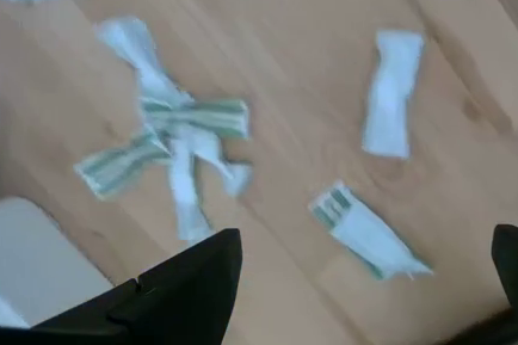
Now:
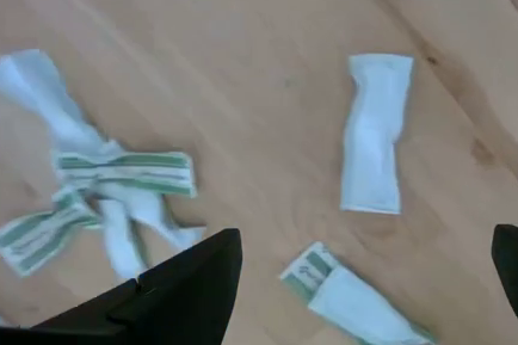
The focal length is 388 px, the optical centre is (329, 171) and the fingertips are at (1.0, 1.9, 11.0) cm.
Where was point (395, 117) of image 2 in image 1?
[407, 80]
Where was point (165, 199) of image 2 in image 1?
[222, 141]
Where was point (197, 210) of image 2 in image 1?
[247, 151]
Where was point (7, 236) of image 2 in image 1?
[90, 167]
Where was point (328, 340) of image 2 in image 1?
[344, 263]
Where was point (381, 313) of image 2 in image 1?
[388, 243]
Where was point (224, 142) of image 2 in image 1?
[273, 95]
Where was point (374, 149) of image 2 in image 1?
[390, 105]
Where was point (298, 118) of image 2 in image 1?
[333, 79]
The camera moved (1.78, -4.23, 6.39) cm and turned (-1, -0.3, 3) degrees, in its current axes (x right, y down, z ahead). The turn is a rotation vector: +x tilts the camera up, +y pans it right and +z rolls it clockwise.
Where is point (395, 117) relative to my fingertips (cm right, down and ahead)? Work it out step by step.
Match in image 1: (407, 80)
Lens distortion: small
With the camera's turn undone = (407, 80) rotated by (1, 0.3, -3) degrees = (404, 69)
Shift in y = 69 - 117 = -48 px
Pixels from centre = 69 - 171 = -102 px
Depth = (focal length * move down - pixels from centre * move ahead) / shift = (388 * (-4.23) - (-102) * 6.39) / (-48) = (-1641.24 - (-651.78)) / (-48) = -989.46 / (-48) = 20.6 cm
Right of the camera = (x - centre x) * depth / focal length = (395 - 329) * 20.6 / 388 = 3.5 cm
Down from the camera = (y - centre y) * depth / focal length = (117 - 171) * 20.6 / 388 = -2.9 cm
From the fingertips = (right, down, depth) - fingertips = (3.5, -2.9, 20.6) - (1.0, 1.9, 11.0) = (2.5, -4.8, 9.6) cm
Is that point where the fingertips would close? no
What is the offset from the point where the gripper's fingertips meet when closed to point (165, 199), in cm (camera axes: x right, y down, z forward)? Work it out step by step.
Match in image 1: (222, 141)
Lens distortion: small
With the camera's turn undone = (222, 141) rotated by (1, 0.3, -3) degrees = (222, 140)
Shift in y = 140 - 199 = -59 px
Pixels from centre = 140 - 171 = -31 px
Depth = (focal length * move down - pixels from centre * move ahead) / shift = (388 * (-4.23) - (-31) * 6.39) / (-59) = (-1641.24 - (-198.09)) / (-59) = -1443.15 / (-59) = 24.5 cm
Right of the camera = (x - centre x) * depth / focal length = (165 - 329) * 24.5 / 388 = -10.4 cm
Down from the camera = (y - centre y) * depth / focal length = (199 - 171) * 24.5 / 388 = 1.8 cm
From the fingertips = (right, down, depth) - fingertips = (-10.4, 1.8, 24.5) - (1.0, 1.9, 11.0) = (-11.4, -0.1, 13.5) cm
Is that point where the fingertips would close? no
